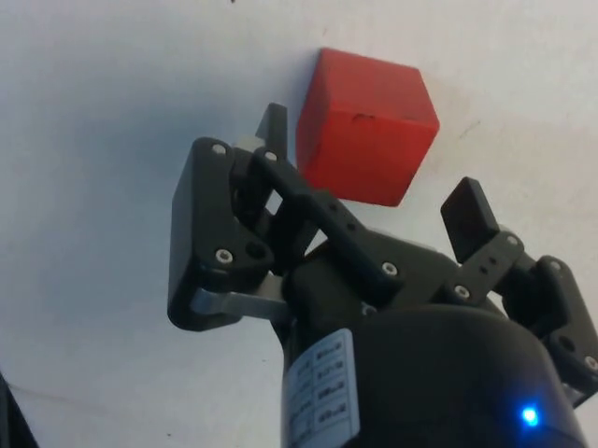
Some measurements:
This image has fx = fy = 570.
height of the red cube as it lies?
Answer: Around 0.060 m
